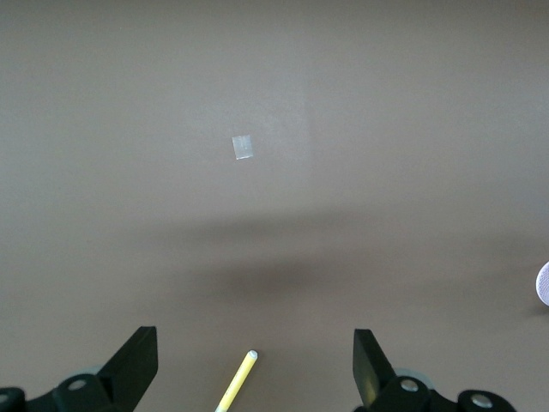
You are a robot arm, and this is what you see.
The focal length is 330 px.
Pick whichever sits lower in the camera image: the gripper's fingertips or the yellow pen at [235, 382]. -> the yellow pen at [235, 382]
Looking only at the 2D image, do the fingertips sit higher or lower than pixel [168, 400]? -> higher
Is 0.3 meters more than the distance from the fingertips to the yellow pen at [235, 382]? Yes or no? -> no
